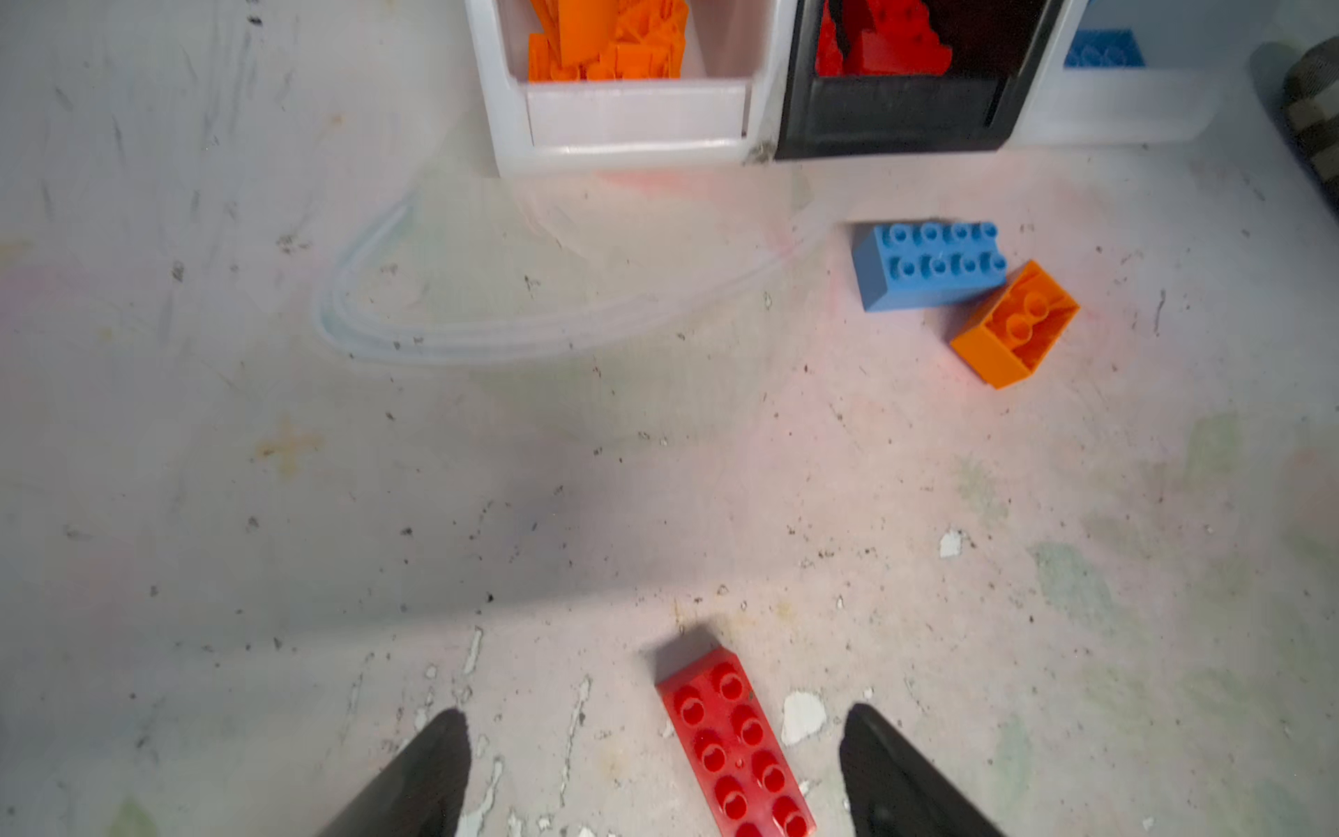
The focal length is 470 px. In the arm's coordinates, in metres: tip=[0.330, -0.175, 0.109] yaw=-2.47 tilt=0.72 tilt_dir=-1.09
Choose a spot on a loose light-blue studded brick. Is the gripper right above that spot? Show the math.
Loose light-blue studded brick: at (928, 264)
Spot straight below the gripper: (615, 643)
Offset right in the picture: about 0.139 m
Offset up in the picture: about 0.154 m
Picture right, in the arm's axes = (cos(yaw), sin(yaw)) = (cos(-2.47), sin(-2.47)) = (-0.783, -0.622)
Picture up, in the arm's axes = (-sin(yaw), cos(yaw)) = (0.622, -0.783)
Move = offset right * picture right + offset up * picture up = 0.139 * (-0.783, -0.622) + 0.154 * (0.622, -0.783) = (-0.013, -0.207) m
New position = tip + move = (0.330, -0.175) + (-0.013, -0.207) = (0.317, -0.382) m
Length of the move = sqrt((-0.013)^2 + (-0.207)^2) = 0.207 m
Lined up (within 0.02 m)? 0.207 >= 0.02, so no
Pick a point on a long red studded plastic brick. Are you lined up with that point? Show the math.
Long red studded plastic brick: at (731, 745)
Spot straight below the gripper: (615, 643)
Offset right in the picture: about 0.041 m
Offset up in the picture: about -0.031 m
Picture right, in the arm's axes = (cos(yaw), sin(yaw)) = (cos(-2.47), sin(-2.47)) = (-0.783, -0.622)
Picture up, in the arm's axes = (-sin(yaw), cos(yaw)) = (0.622, -0.783)
Move = offset right * picture right + offset up * picture up = 0.041 * (-0.783, -0.622) + (-0.031) * (0.622, -0.783) = (-0.051, -0.001) m
New position = tip + move = (0.330, -0.175) + (-0.051, -0.001) = (0.279, -0.176) m
Length of the move = sqrt((-0.051)^2 + (-0.001)^2) = 0.051 m
Lined up (within 0.02 m)? 0.051 >= 0.02, so no
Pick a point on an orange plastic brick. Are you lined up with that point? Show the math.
Orange plastic brick: at (1015, 325)
Spot straight below the gripper: (615, 643)
Offset right in the picture: about 0.186 m
Offset up in the picture: about 0.132 m
Picture right, in the arm's axes = (cos(yaw), sin(yaw)) = (cos(-2.47), sin(-2.47)) = (-0.783, -0.622)
Picture up, in the arm's axes = (-sin(yaw), cos(yaw)) = (0.622, -0.783)
Move = offset right * picture right + offset up * picture up = 0.186 * (-0.783, -0.622) + 0.132 * (0.622, -0.783) = (-0.064, -0.219) m
New position = tip + move = (0.330, -0.175) + (-0.064, -0.219) = (0.266, -0.394) m
Length of the move = sqrt((-0.064)^2 + (-0.219)^2) = 0.228 m
Lined up (within 0.02 m)? 0.228 >= 0.02, so no
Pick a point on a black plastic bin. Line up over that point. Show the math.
Black plastic bin: at (890, 116)
Spot straight below the gripper: (615, 643)
Offset right in the picture: about 0.117 m
Offset up in the picture: about 0.213 m
Picture right, in the arm's axes = (cos(yaw), sin(yaw)) = (cos(-2.47), sin(-2.47)) = (-0.783, -0.622)
Picture up, in the arm's axes = (-sin(yaw), cos(yaw)) = (0.622, -0.783)
Move = offset right * picture right + offset up * picture up = 0.117 * (-0.783, -0.622) + 0.213 * (0.622, -0.783) = (0.041, -0.240) m
New position = tip + move = (0.330, -0.175) + (0.041, -0.240) = (0.371, -0.415) m
Length of the move = sqrt(0.041^2 + (-0.240)^2) = 0.243 m
Lined up already (within 0.02 m)? 0.243 >= 0.02, so no
